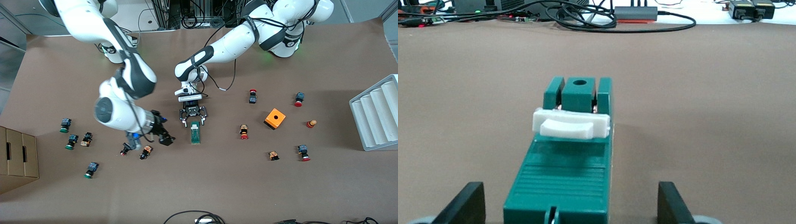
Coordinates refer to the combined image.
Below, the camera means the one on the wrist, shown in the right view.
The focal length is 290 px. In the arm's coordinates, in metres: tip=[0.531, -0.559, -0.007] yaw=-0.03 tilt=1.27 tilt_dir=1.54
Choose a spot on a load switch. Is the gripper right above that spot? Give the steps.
Load switch: at (564, 176)
Spot straight below the gripper: (578, 199)
Error right in the image ≈ -0.003 m
Error up in the image ≈ -0.018 m (as if seen from straight overhead; perspective puts the point's pixel above the landing spot)
Image right, in the arm's axes = (cos(yaw), sin(yaw)) = (cos(-0.03), sin(-0.03)) = (1.000, -0.030)
Image up, in the arm's axes = (-sin(yaw), cos(yaw)) = (0.030, 1.000)
Move = error right · image right + error up · image up = -0.003 · (1.000, -0.030) + (-0.018) · (0.030, 1.000) = (-0.004, -0.018) m
Goal = tip + move = (0.531, -0.559) + (-0.004, -0.018) = (0.527, -0.577) m
Distance to move = √((-0.004)² + (-0.018)²) = 0.018 m
Lined up (within 0.02 m)? 0.018 < 0.02, so yes
